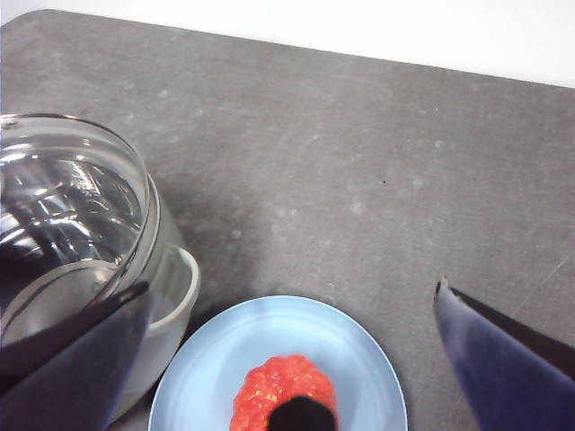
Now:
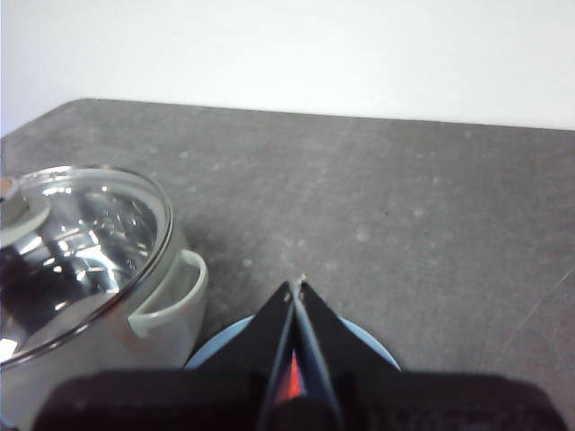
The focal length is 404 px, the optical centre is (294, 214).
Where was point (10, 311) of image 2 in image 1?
out of view
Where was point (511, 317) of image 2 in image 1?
[503, 307]
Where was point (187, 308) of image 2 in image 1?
[178, 320]
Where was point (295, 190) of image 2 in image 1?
[287, 148]
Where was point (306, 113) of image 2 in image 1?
[301, 47]
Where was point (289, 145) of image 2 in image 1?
[282, 88]
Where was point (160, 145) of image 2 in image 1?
[136, 78]
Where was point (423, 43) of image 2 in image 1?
out of view
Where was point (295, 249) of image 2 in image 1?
[287, 220]
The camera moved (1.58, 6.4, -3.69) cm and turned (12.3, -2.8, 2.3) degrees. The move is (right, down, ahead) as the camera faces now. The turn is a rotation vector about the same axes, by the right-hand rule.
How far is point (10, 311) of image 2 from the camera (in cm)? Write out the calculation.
Match in image 1: out of view, so can't triangulate
Estimated depth ≈ 41.3 cm
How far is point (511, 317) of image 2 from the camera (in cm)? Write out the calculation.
Match in image 1: (503, 307)
Lens distortion: small
Corrected for the turn = (503, 307) rotated by (-12.3, 2.8, -2.3) degrees = (552, 399)
Disparity in y = 399 - 317 = 82 px
Pixels from centre = 399 - 214 = 185 px
Depth = (focal length · move down - pixels from centre · move ahead) / disparity = (404 · 6.4 - 185 · (-3.69)) / 82 = (2585.6 - (-682.65)) / 82 = 3268.25 / 82 = 39.9 cm
